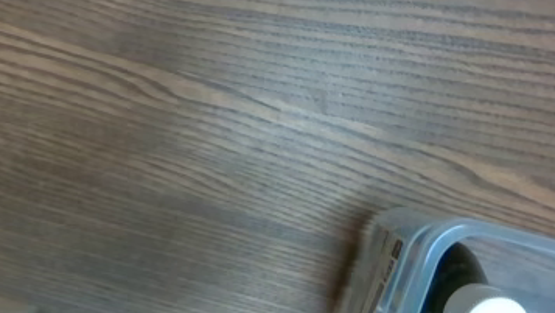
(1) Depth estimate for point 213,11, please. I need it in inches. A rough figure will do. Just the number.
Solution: 12
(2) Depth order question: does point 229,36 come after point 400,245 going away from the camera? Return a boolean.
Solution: True
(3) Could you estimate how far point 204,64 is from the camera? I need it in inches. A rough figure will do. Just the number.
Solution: 12
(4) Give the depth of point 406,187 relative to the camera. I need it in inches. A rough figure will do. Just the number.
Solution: 13
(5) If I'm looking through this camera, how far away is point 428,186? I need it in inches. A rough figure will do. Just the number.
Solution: 13
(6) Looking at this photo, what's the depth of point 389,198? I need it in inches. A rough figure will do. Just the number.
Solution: 13
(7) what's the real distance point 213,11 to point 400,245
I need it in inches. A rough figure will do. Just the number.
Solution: 7
